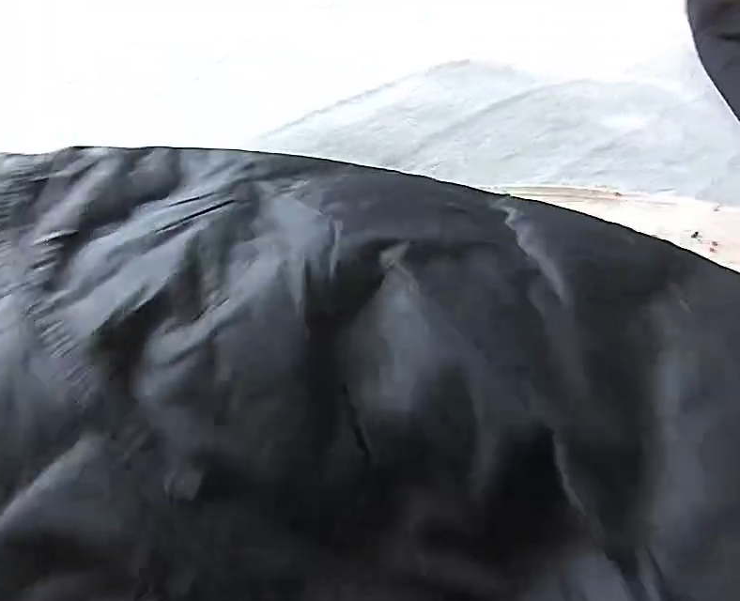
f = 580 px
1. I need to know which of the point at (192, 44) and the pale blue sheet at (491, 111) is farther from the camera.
point at (192, 44)
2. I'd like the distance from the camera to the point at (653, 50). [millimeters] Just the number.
398
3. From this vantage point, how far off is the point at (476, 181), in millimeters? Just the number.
230
